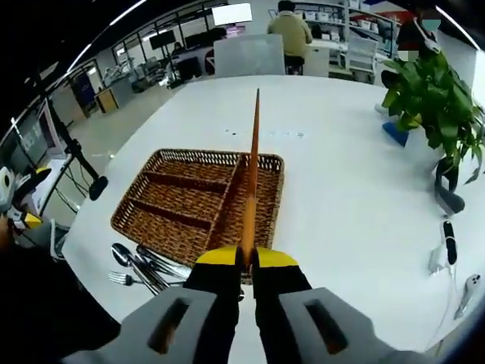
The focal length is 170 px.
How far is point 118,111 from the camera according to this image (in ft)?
11.61

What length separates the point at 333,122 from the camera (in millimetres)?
494

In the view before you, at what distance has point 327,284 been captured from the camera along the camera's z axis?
0.23m

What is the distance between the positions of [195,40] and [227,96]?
173.49 inches

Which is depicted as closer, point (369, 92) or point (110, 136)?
point (369, 92)

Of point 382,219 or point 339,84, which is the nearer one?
point 382,219

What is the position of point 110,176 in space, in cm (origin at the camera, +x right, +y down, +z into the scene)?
(-48.0, -1.4, 49.7)

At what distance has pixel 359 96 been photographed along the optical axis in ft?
1.97

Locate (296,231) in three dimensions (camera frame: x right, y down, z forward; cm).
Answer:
(10.1, 9.3, 30.6)

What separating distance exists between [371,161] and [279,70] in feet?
2.72

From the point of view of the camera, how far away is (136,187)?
1.275 ft

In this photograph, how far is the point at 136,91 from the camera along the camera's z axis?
161.88 inches

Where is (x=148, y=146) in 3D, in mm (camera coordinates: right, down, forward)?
(-350, -130, 565)

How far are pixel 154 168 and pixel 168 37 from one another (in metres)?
4.11

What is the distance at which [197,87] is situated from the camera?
0.89 metres

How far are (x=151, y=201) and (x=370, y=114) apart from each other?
31.90 inches

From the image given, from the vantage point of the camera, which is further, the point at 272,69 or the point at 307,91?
the point at 272,69

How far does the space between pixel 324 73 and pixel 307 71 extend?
0.33 metres

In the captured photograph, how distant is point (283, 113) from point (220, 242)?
1.555 ft

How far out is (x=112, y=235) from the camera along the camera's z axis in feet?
1.13

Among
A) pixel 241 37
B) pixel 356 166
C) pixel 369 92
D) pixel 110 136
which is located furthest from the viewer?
pixel 110 136

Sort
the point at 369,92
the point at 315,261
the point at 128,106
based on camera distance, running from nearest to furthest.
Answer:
the point at 315,261
the point at 369,92
the point at 128,106

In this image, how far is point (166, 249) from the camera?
30.7 cm
